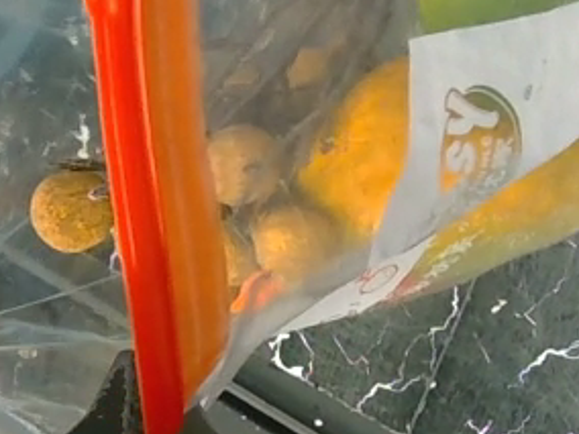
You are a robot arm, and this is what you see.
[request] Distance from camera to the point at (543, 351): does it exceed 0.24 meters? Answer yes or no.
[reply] Yes.
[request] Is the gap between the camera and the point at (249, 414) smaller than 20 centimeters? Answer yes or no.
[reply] No.
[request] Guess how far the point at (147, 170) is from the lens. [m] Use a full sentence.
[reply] The point at (147, 170) appears at a camera distance of 0.097 meters.
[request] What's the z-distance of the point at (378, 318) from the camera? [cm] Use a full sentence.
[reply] The point at (378, 318) is at a depth of 40.7 centimeters.
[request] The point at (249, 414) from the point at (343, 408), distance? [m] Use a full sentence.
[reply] The segment joining the point at (249, 414) and the point at (343, 408) has a length of 0.064 meters.
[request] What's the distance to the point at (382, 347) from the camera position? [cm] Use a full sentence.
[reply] The point at (382, 347) appears at a camera distance of 41.0 centimeters.
